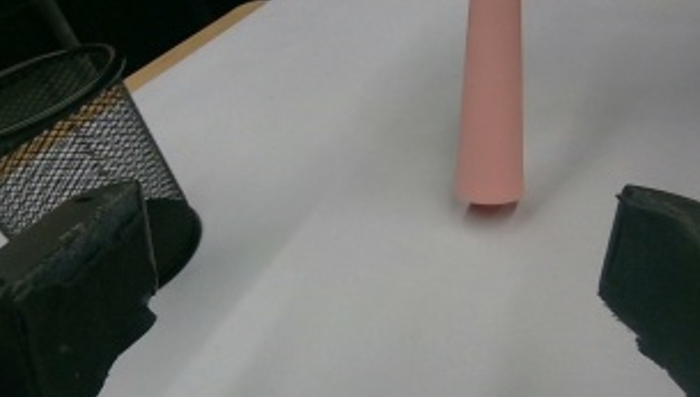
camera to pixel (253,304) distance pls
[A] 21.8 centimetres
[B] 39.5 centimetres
[A]
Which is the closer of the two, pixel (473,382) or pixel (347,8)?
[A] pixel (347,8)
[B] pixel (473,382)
[B]
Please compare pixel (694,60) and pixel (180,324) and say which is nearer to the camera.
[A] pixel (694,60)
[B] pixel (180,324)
[B]
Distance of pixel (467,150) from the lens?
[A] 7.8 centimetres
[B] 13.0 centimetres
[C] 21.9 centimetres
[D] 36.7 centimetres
[C]
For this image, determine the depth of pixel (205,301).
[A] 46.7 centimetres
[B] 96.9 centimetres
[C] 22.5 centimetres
[C]
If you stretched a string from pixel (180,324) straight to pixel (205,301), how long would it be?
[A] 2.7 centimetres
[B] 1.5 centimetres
[B]
